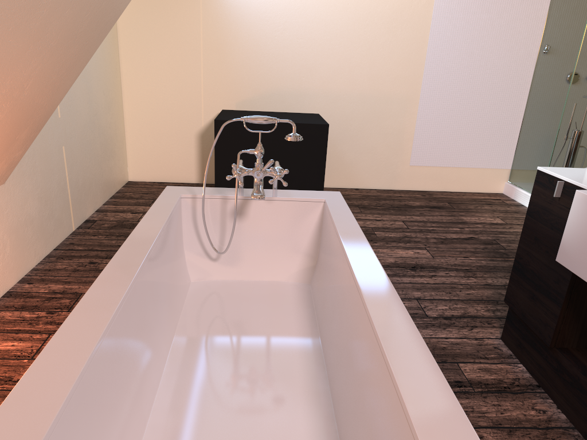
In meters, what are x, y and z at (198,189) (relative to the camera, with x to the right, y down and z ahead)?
(-0.43, -0.23, 2.29)

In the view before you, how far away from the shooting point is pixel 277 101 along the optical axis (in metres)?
4.89

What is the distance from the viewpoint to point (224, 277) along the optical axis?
2252 mm

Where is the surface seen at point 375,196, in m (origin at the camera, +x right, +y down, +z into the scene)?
(0.80, -0.43, 4.98)

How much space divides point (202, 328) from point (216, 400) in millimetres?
414

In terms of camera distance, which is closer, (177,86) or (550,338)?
(550,338)

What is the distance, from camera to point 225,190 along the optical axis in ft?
7.52

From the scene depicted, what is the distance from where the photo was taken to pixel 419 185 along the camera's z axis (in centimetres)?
528

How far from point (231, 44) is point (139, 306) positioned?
384 centimetres

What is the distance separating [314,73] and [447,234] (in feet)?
6.65

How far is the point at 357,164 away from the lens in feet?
16.9

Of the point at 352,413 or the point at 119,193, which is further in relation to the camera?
the point at 119,193

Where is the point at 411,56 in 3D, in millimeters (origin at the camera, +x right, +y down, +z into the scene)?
(1121, -1742, 4811)

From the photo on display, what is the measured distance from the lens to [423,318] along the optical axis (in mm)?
2627

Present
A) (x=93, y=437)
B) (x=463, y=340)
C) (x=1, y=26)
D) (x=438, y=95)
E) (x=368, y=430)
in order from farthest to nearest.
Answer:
(x=438, y=95) → (x=463, y=340) → (x=1, y=26) → (x=368, y=430) → (x=93, y=437)

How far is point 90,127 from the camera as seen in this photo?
12.9 feet

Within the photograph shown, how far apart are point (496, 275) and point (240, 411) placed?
2301 mm

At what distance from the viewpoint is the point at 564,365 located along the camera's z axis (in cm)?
196

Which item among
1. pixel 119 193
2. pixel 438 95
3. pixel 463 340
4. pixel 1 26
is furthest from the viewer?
pixel 438 95

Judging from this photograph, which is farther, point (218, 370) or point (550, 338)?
point (550, 338)

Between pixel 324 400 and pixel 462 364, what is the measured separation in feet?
3.26

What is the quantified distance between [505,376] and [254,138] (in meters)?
2.51

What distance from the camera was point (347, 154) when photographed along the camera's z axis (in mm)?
5114
